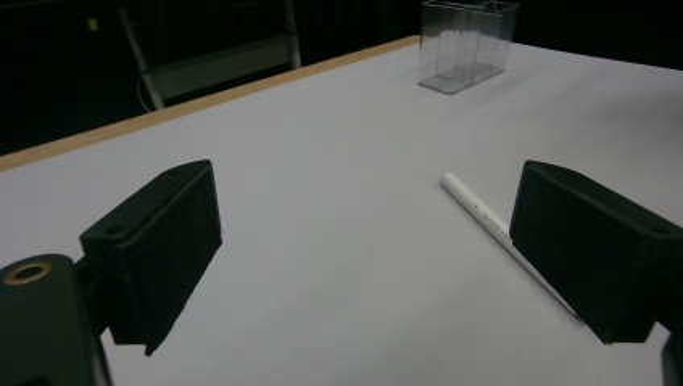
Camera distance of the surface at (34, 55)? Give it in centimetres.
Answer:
Around 147.9 centimetres.
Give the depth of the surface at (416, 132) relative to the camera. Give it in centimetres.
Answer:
The depth is 38.1 centimetres.
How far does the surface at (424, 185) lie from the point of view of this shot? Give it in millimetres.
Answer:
Roughly 305 millimetres.
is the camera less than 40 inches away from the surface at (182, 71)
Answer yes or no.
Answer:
no
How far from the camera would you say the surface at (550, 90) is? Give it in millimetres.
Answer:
Maybe 444 millimetres.
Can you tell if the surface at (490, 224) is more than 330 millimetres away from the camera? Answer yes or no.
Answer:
no
